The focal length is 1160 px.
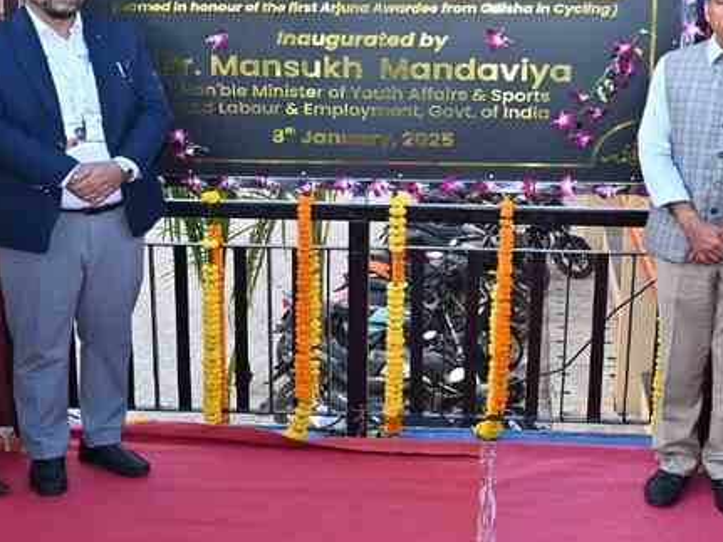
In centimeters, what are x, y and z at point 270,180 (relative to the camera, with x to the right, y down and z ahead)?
(-28, -29, 368)

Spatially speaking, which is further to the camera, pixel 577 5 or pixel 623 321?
pixel 623 321

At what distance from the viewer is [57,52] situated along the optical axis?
10.7 ft

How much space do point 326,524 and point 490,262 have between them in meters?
3.78

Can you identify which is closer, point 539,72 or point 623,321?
point 539,72

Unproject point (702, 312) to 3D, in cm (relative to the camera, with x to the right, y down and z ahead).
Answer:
(97, 12, 325)

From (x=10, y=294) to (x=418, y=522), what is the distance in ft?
4.37

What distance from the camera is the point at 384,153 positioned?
3643mm

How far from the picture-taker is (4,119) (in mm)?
3203

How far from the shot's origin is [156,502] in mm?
3368

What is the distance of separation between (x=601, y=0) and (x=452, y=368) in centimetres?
326

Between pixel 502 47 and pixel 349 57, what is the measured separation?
470mm

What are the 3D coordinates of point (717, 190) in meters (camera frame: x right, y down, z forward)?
(0.97, -0.22, 3.11)

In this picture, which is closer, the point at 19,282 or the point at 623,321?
the point at 19,282

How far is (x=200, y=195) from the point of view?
3.72m

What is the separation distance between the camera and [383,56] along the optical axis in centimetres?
356

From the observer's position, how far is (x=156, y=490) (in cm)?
345

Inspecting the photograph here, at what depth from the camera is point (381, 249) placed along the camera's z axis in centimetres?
392

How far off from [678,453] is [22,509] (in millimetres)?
1901

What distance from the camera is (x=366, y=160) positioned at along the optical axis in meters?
3.66

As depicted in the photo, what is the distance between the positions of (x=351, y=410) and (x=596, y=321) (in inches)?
35.1
